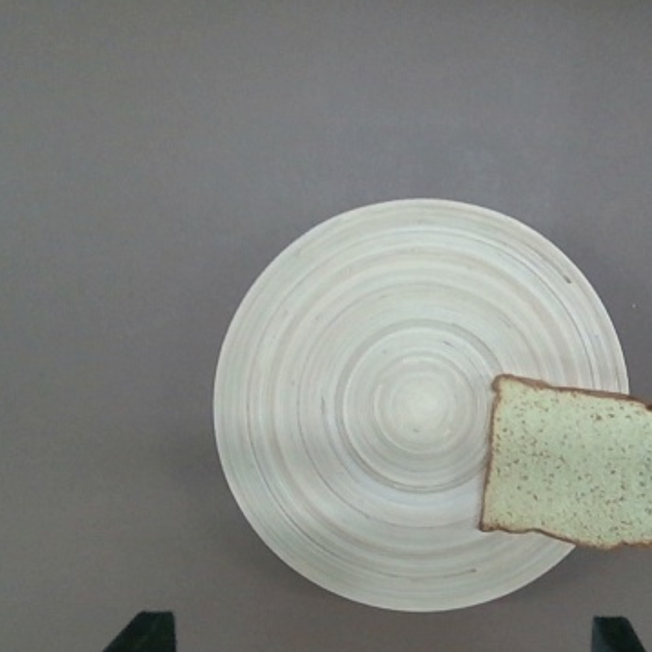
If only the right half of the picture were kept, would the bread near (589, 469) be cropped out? No
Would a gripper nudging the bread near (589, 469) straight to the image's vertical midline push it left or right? Left
